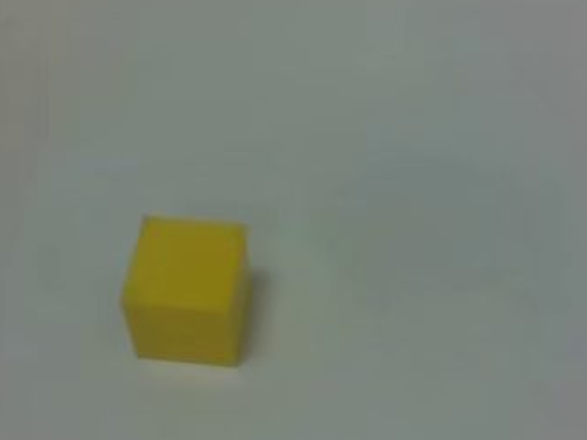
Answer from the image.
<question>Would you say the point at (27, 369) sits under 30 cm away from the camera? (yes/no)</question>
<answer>No.</answer>
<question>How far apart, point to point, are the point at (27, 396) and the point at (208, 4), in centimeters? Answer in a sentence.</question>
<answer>The estimated distance from the point at (208, 4) to the point at (27, 396) is 21.9 cm.</answer>
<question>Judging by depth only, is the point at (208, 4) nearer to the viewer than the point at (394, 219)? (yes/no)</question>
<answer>No.</answer>
